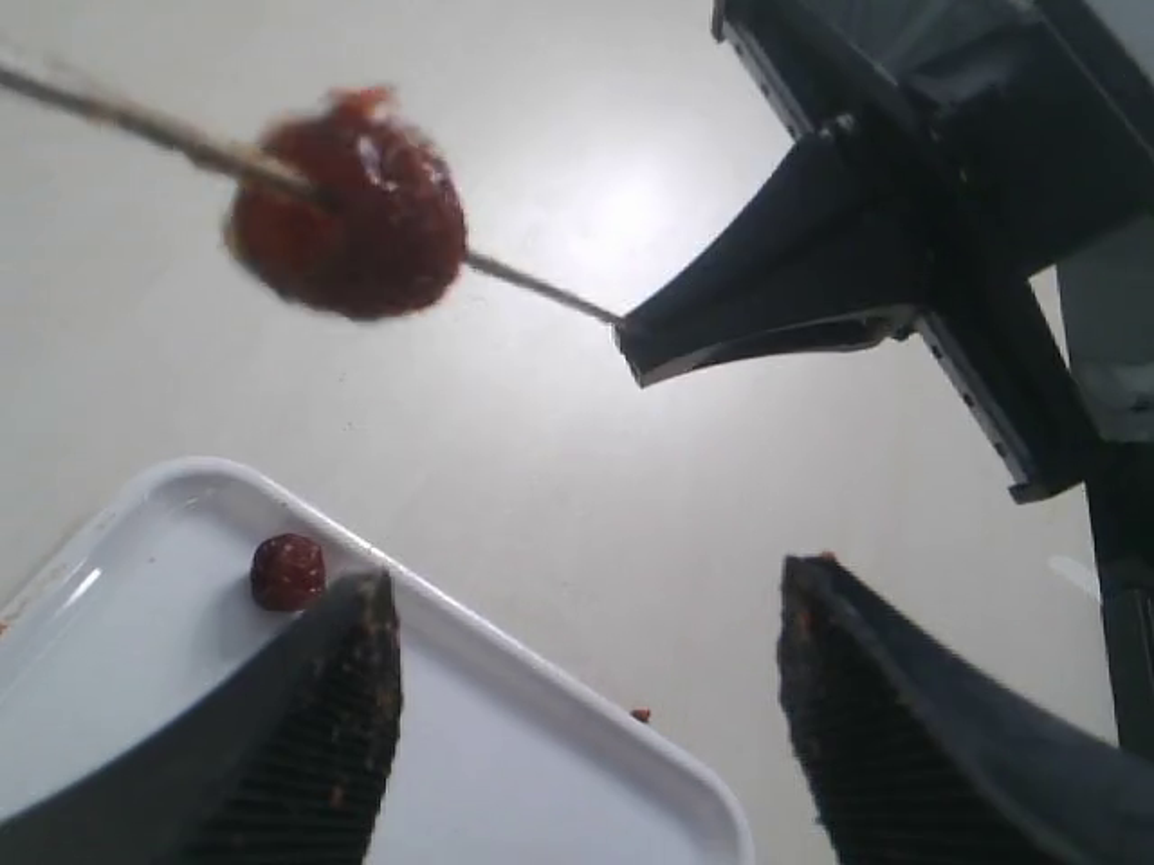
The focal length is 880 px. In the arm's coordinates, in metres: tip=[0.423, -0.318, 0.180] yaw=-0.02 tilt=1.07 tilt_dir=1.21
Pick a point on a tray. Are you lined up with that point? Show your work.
Tray: pixel (518, 766)
Where the gripper would land if it went straight down: (216, 838)
Error right in the picture: about 0.096 m
Error up in the picture: about 0.030 m
Picture right, in the arm's axes = (cos(yaw), sin(yaw)) = (cos(-0.02), sin(-0.02)) = (1.000, -0.020)
Picture up, in the arm's axes = (-sin(yaw), cos(yaw)) = (0.020, 1.000)
Move = error right * picture right + error up * picture up = 0.096 * (1.000, -0.020) + 0.030 * (0.020, 1.000) = (0.097, 0.028) m
New position = tip + move = (0.423, -0.318) + (0.097, 0.028) = (0.520, -0.290) m
Length of the move = sqrt(0.097^2 + 0.028^2) = 0.101 m
Lined up (within 0.02 m)? 0.101 >= 0.02, so no
